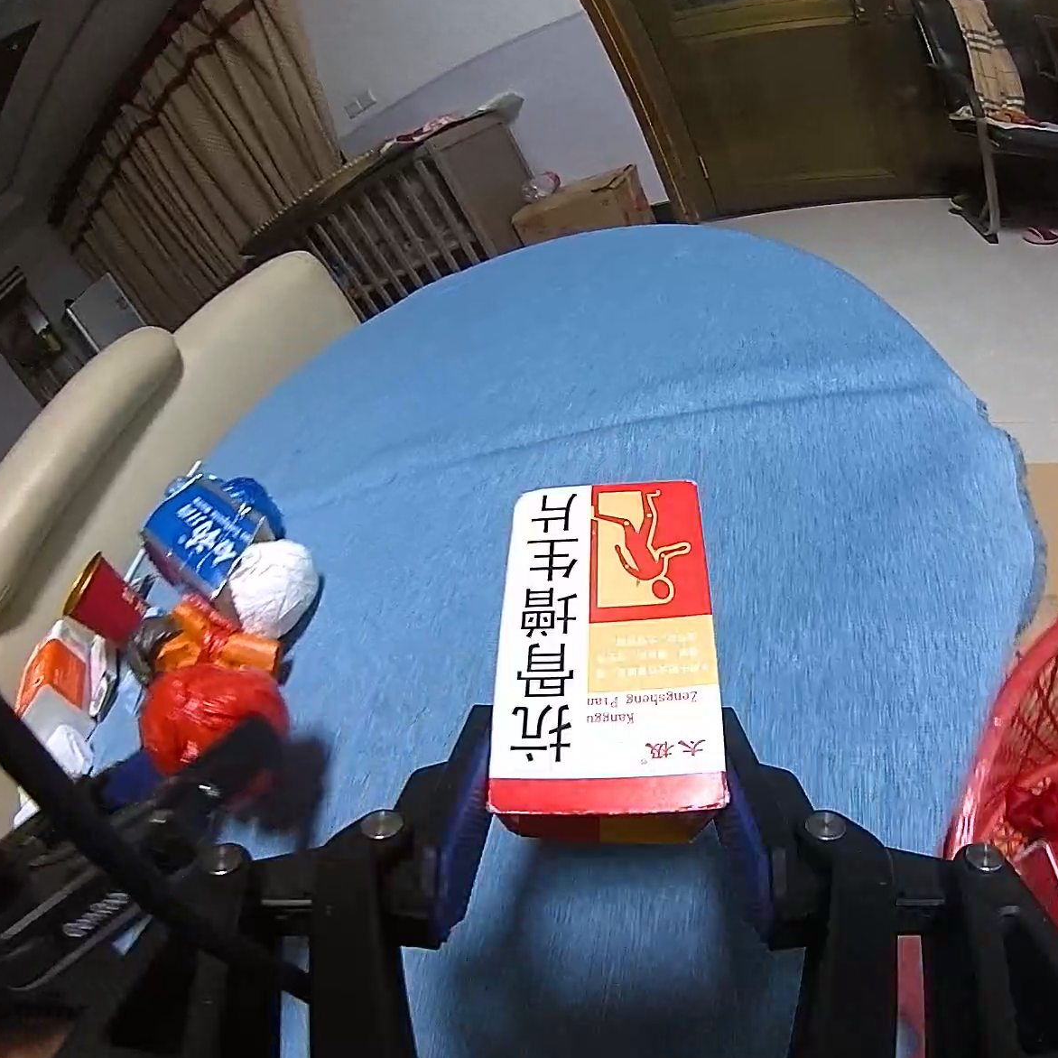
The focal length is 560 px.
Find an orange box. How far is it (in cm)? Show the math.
Location: (604, 703)
Endpoints: (497, 661), (716, 661)
Apparent size = 716 − 497 = 219 px
Physical size ≈ 4.3 cm
Depth = focal length × physical size / apparent size = 560 × 4.3 / 219 = 11.0 cm
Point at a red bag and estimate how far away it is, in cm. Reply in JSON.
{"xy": [192, 703], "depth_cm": 15.0}
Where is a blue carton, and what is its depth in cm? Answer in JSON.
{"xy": [198, 533], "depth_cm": 26.0}
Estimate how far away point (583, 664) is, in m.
0.108
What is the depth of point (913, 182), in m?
1.665
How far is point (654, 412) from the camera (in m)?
0.269
